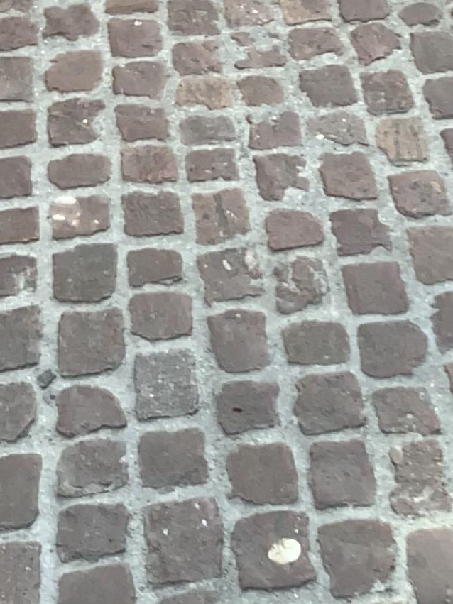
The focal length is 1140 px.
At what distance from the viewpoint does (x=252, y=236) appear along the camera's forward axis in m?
1.74

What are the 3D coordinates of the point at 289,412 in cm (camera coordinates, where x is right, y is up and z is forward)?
(9, -15, 156)

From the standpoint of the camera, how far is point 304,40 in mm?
2003

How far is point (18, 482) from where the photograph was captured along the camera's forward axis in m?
1.51

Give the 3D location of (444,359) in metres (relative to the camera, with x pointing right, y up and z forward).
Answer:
(0.31, -0.08, 1.61)

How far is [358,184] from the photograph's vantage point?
5.92 feet

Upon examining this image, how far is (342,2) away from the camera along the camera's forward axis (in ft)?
6.78

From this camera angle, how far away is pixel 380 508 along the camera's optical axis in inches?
58.1

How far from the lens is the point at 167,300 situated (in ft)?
5.48

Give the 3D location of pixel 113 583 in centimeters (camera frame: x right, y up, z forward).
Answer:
(-13, -34, 143)

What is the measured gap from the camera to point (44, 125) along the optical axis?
187 centimetres

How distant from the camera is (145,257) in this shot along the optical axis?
5.62 feet
